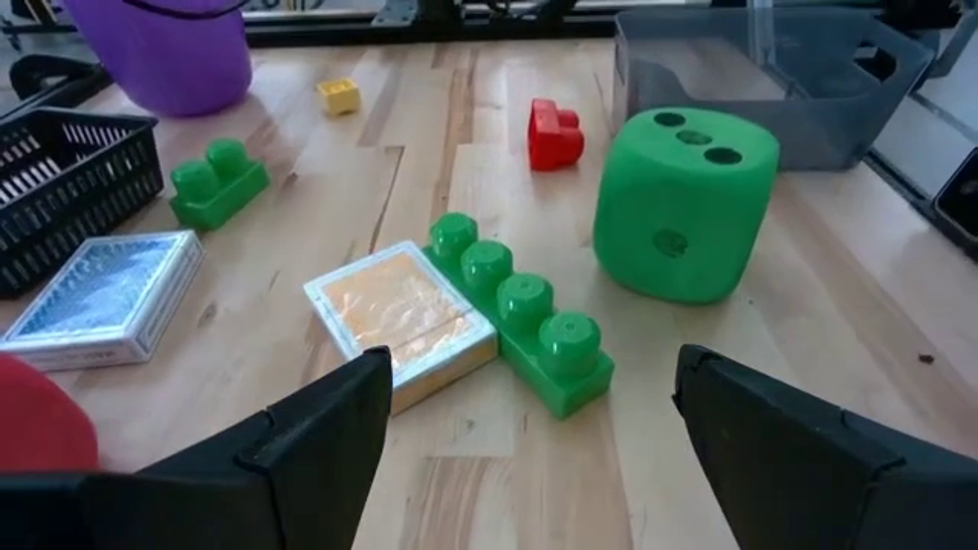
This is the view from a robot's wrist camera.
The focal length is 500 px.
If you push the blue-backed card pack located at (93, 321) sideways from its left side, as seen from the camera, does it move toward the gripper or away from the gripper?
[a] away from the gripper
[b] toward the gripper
[b] toward the gripper
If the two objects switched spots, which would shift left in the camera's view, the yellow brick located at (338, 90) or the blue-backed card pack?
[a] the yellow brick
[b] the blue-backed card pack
[a] the yellow brick
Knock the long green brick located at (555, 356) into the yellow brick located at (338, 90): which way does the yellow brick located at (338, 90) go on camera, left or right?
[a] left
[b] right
[a] left
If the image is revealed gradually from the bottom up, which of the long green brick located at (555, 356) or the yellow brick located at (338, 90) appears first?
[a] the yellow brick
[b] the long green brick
[b] the long green brick
